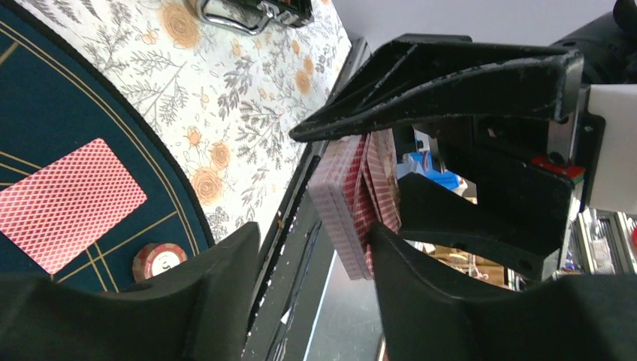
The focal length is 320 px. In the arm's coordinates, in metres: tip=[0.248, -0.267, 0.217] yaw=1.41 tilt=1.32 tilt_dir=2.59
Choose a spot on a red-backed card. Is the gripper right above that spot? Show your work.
Red-backed card: pixel (69, 202)
Where the gripper would land: (315, 224)
Offset right in the image ~ -0.032 m
Offset up in the image ~ 0.024 m
Image right, in the arm's axes = (cos(yaw), sin(yaw)) = (cos(1.41), sin(1.41)) = (0.160, 0.987)
Image up, in the arm's axes = (-sin(yaw), cos(yaw)) = (-0.987, 0.160)
Move = offset right * image right + offset up * image up = -0.032 * (0.160, 0.987) + 0.024 * (-0.987, 0.160) = (-0.029, -0.028) m
New position = tip + move = (0.248, -0.267) + (-0.029, -0.028) = (0.219, -0.295) m
Distance to move = sqrt((-0.029)**2 + (-0.028)**2) = 0.040 m
Lined up (within 0.02 m)? 0.040 >= 0.02, so no
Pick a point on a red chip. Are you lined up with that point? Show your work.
Red chip: pixel (160, 257)
Where the gripper would land: (315, 224)
Offset right in the image ~ 0.036 m, ignoring height (the point only appears left of the landing spot because of the viewpoint)
Offset up in the image ~ -0.014 m
Image right, in the arm's axes = (cos(yaw), sin(yaw)) = (cos(1.41), sin(1.41)) = (0.160, 0.987)
Image up, in the arm's axes = (-sin(yaw), cos(yaw)) = (-0.987, 0.160)
Move = offset right * image right + offset up * image up = 0.036 * (0.160, 0.987) + (-0.014) * (-0.987, 0.160) = (0.020, 0.033) m
New position = tip + move = (0.248, -0.267) + (0.020, 0.033) = (0.268, -0.234) m
Distance to move = sqrt(0.020**2 + 0.033**2) = 0.039 m
Lined up (within 0.02 m)? 0.039 >= 0.02, so no
